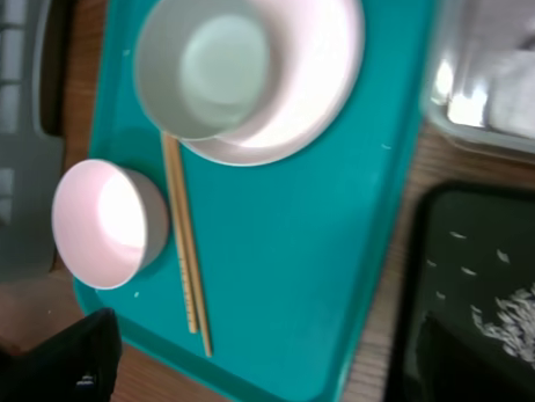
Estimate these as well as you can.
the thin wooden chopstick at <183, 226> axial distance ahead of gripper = 0.240 metres
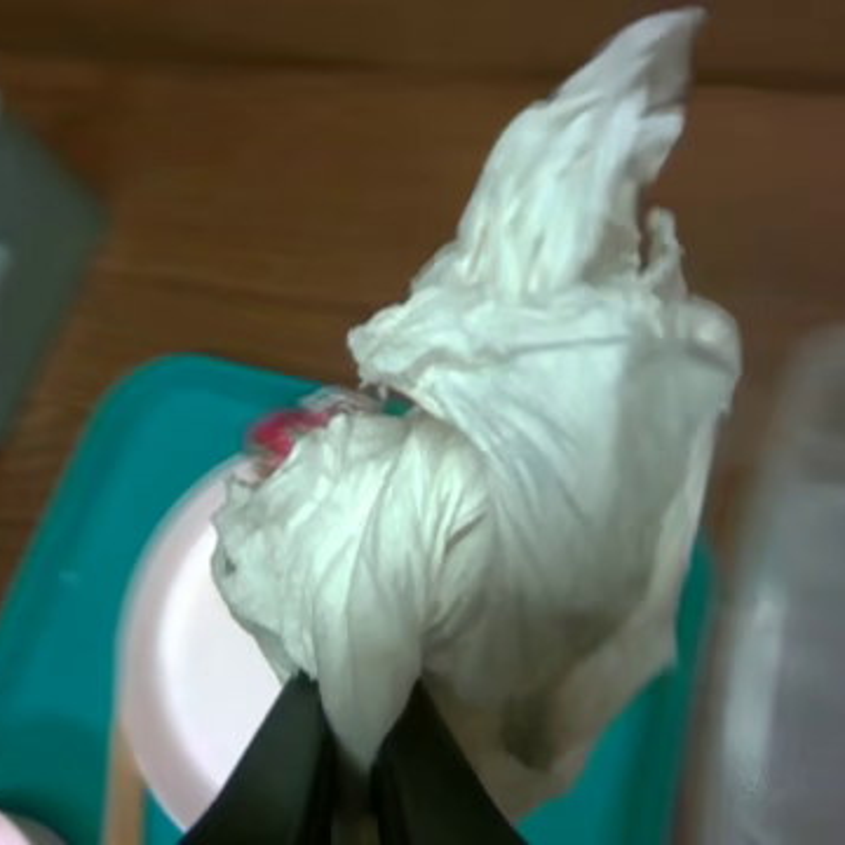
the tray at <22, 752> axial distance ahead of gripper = 0.188 metres
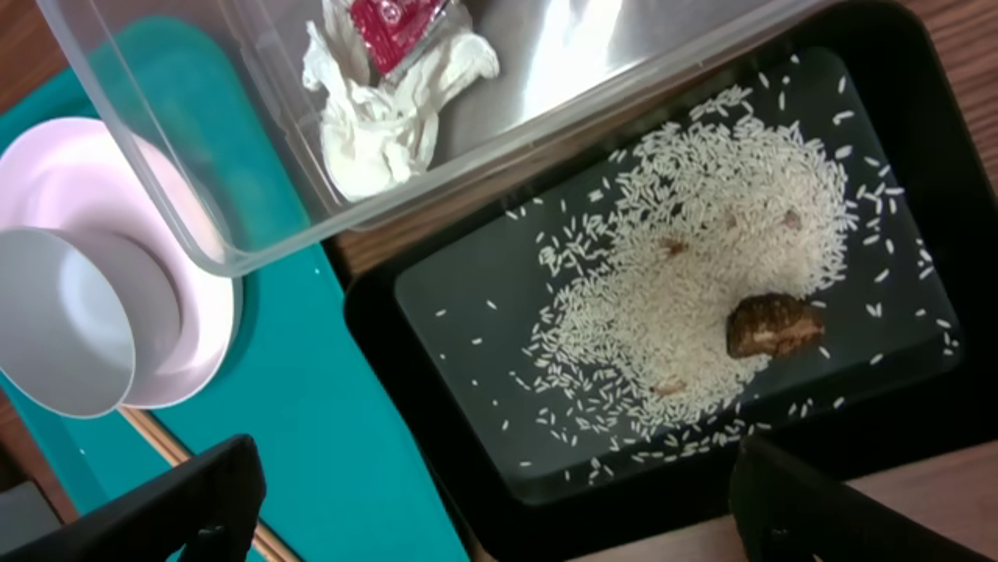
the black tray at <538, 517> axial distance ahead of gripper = 0.148 metres
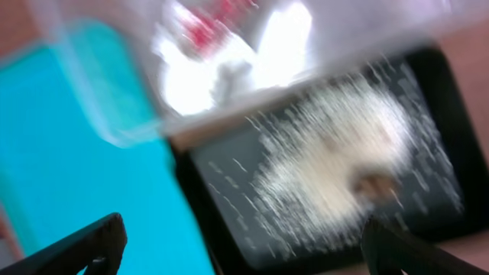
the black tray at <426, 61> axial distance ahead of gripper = 0.167 metres
